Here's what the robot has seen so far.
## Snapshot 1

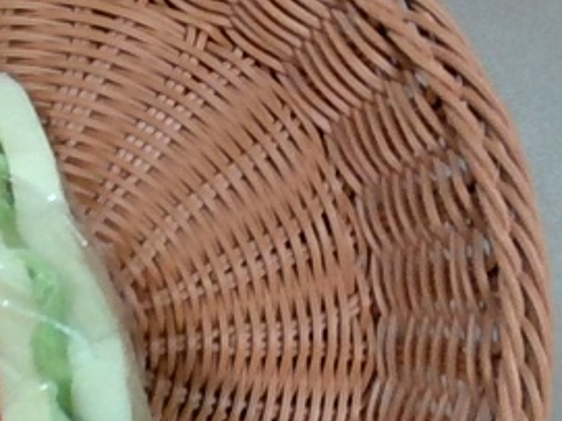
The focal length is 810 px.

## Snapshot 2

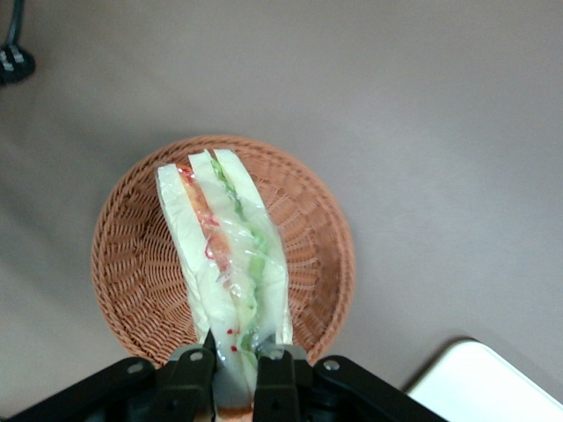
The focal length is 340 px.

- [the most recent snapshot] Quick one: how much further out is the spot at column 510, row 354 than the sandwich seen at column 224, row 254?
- 288mm
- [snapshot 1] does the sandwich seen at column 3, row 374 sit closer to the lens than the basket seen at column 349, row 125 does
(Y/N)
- Y
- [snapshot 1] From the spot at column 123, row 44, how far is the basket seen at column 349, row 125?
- 71mm
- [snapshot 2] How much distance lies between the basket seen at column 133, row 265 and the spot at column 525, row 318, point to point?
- 486mm
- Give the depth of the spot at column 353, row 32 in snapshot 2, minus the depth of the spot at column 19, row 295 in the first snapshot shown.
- 225mm
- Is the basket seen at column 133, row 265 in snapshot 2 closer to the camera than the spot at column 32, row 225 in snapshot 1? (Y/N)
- N
